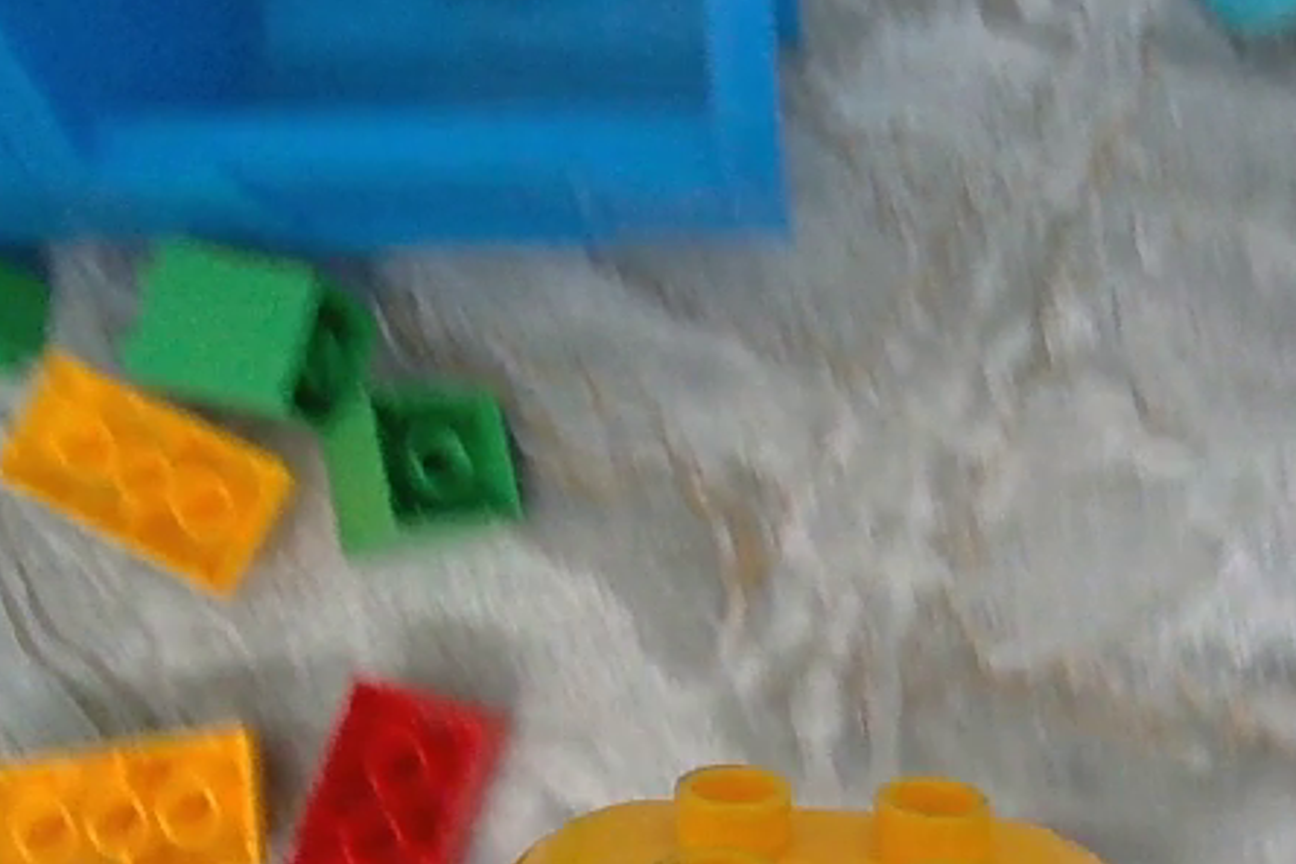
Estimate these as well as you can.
<question>Quick check: width of the orange-yellow brick @ (191, 497)?</question>
<answer>about 3.2 cm</answer>
